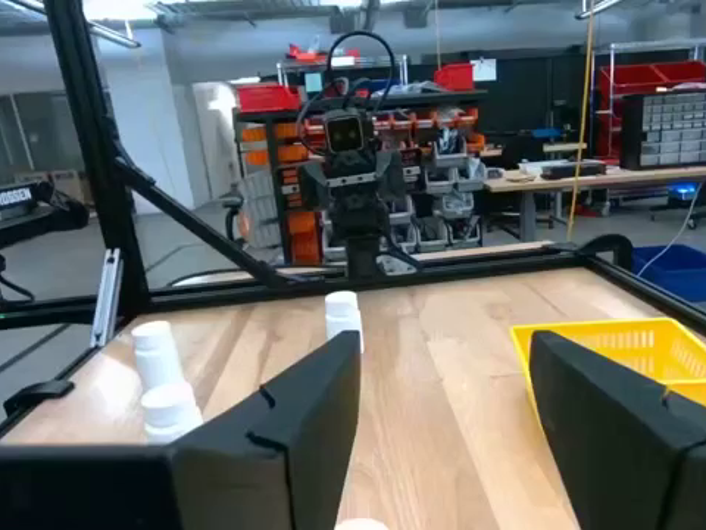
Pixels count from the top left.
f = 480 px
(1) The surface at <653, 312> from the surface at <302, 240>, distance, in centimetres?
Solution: 232.6 centimetres
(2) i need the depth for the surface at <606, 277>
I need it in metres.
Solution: 0.692 metres
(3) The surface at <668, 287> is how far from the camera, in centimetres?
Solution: 264.0 centimetres
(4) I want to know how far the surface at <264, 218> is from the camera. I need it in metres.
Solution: 2.846 metres
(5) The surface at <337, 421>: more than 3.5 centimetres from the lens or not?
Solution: Yes
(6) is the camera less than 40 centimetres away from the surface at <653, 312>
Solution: No
